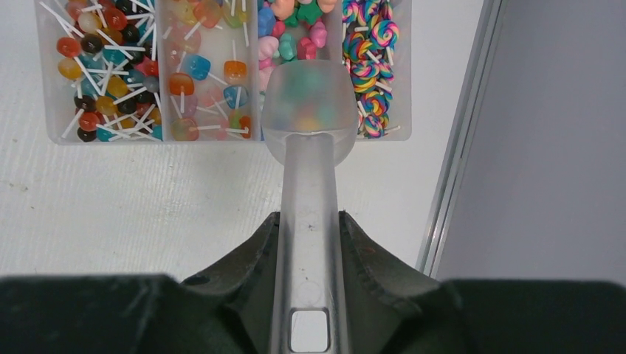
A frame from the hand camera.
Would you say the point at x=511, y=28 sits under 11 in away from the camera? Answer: No.
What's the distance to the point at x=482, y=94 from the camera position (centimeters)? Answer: About 41.7 cm.
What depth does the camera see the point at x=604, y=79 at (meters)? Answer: Roughly 0.301 m.
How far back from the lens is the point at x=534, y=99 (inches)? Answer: The depth is 14.2 in.
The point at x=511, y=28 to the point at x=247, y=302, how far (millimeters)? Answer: They're about 493 mm apart.
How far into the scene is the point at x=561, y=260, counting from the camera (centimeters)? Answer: 30.0 cm from the camera.
